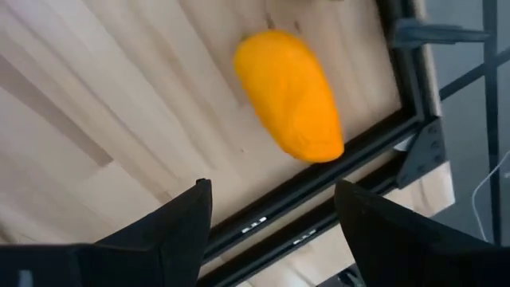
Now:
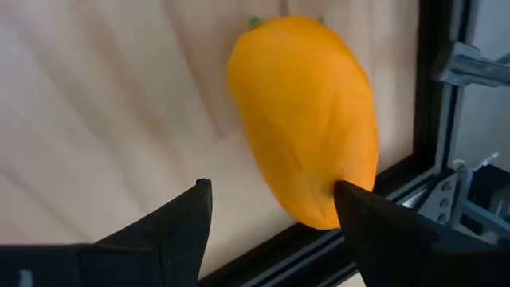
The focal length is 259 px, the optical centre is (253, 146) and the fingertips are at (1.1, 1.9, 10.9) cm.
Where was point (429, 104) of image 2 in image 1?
[400, 66]
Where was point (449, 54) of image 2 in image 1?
[394, 28]
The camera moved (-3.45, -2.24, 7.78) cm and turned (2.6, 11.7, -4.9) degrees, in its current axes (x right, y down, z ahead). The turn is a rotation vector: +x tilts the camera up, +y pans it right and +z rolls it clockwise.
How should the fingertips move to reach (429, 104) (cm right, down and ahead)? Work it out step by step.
Match in image 1: (400, 66)
Lens distortion: small
With the camera's turn undone = (400, 66) rotated by (-2.6, -11.7, 4.9) degrees = (340, 95)
Parallax in x = 340 - 429 = -89 px
Pixels from centre = 340 - 253 = 87 px
Depth = (focal length * move right - pixels from centre * move ahead) / parallax = (259 * (-3.45) - 87 * 7.78) / (-89) = (-893.55 - 676.86) / (-89) = -1570.41 / (-89) = 17.6 cm
Right of the camera = (x - centre x) * depth / focal length = (429 - 253) * 17.6 / 259 = 12.0 cm
Down from the camera = (y - centre y) * depth / focal length = (104 - 146) * 17.6 / 259 = -2.9 cm
From the fingertips = (right, down, depth) - fingertips = (12.0, -2.9, 17.6) - (1.1, 1.9, 10.9) = (10.9, -4.8, 6.7) cm
Between the fingers? no
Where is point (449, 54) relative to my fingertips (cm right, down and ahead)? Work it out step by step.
Match in image 1: (394, 28)
Lens distortion: small
With the camera's turn undone = (394, 28) rotated by (-2.6, -11.7, 4.9) degrees = (338, 60)
Parallax in x = 338 - 449 = -111 px
Pixels from centre = 338 - 253 = 85 px
Depth = (focal length * move right - pixels from centre * move ahead) / parallax = (259 * (-3.45) - 85 * 7.78) / (-111) = (-893.55 - 661.3) / (-111) = -1554.85 / (-111) = 14.0 cm
Right of the camera = (x - centre x) * depth / focal length = (449 - 253) * 14.0 / 259 = 10.6 cm
Down from the camera = (y - centre y) * depth / focal length = (54 - 146) * 14.0 / 259 = -5.0 cm
From the fingertips = (right, down, depth) - fingertips = (10.6, -5.0, 14.0) - (1.1, 1.9, 10.9) = (9.5, -6.9, 3.1) cm
Between the fingers? no
